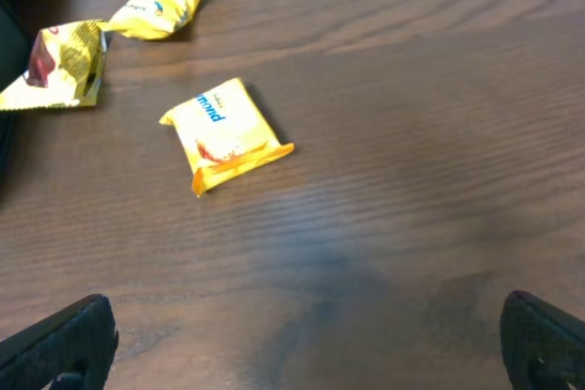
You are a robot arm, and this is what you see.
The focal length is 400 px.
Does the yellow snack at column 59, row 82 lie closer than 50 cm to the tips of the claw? Yes.
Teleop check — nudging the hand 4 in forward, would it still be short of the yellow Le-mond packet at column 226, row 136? Yes.
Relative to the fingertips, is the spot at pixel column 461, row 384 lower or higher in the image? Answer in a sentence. The spot at pixel column 461, row 384 is lower in the image.
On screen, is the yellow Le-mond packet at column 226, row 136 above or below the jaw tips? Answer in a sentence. In the frame, the yellow Le-mond packet at column 226, row 136 is above the jaw tips.
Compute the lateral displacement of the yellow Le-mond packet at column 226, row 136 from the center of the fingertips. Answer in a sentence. The left/right gap between the gripper fingers and the yellow Le-mond packet at column 226, row 136 measures 4.4 cm left.
